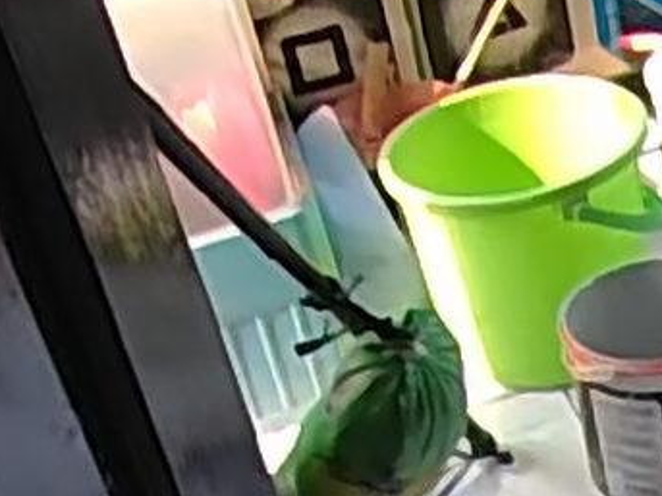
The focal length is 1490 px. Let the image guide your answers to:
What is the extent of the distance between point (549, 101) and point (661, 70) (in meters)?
0.19

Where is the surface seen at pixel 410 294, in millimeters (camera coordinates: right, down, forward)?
(88, 51, 1664)

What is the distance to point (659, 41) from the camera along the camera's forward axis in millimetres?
1729

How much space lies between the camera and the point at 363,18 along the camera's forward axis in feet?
5.99

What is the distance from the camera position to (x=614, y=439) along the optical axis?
127.2 centimetres

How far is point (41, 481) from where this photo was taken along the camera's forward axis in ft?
1.73

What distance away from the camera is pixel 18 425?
1.706 ft

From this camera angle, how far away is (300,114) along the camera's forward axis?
5.754ft

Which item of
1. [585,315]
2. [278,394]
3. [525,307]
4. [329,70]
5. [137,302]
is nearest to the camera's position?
[137,302]

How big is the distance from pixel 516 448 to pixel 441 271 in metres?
0.21

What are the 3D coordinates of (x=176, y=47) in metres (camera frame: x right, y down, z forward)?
(-0.160, -0.211, 1.619)

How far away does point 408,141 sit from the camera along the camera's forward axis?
5.084 ft

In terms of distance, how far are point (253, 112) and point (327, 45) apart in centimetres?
29.6

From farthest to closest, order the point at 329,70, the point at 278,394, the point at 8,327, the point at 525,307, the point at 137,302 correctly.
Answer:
1. the point at 329,70
2. the point at 278,394
3. the point at 525,307
4. the point at 137,302
5. the point at 8,327

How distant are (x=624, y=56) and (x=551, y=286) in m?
0.50

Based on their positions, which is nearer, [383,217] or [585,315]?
[585,315]

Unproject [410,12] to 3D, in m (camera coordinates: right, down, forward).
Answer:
(0.098, -0.290, 1.851)

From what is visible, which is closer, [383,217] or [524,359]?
[524,359]

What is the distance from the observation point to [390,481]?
1.13m

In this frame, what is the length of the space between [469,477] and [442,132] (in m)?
0.39

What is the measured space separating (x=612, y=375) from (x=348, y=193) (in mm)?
556

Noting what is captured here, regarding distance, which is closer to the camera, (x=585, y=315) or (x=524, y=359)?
(x=585, y=315)

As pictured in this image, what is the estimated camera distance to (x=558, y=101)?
154.2 centimetres
